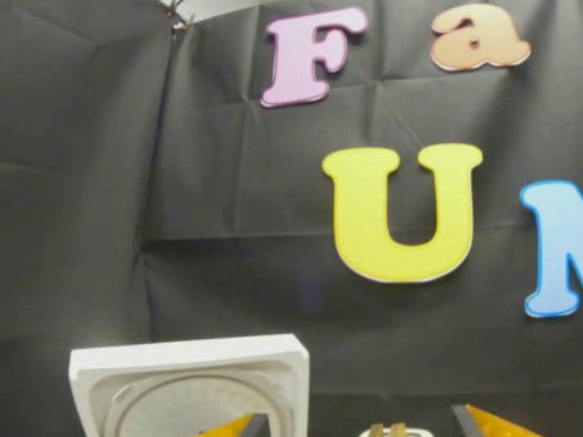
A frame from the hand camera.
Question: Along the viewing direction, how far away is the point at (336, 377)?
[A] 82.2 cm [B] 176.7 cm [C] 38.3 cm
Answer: [A] 82.2 cm

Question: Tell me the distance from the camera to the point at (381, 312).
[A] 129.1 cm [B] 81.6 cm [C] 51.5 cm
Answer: [B] 81.6 cm

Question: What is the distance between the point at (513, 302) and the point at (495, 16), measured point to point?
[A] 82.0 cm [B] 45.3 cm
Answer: [A] 82.0 cm

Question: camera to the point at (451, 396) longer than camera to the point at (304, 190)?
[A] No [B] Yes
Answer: [A] No

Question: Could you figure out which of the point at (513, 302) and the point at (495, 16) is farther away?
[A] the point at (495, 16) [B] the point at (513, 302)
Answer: [A] the point at (495, 16)

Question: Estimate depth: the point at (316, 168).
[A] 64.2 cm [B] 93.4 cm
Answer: [B] 93.4 cm

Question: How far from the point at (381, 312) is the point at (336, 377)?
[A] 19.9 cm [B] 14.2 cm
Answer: [A] 19.9 cm

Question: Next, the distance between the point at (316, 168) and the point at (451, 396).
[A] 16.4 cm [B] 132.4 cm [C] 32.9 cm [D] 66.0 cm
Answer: [D] 66.0 cm

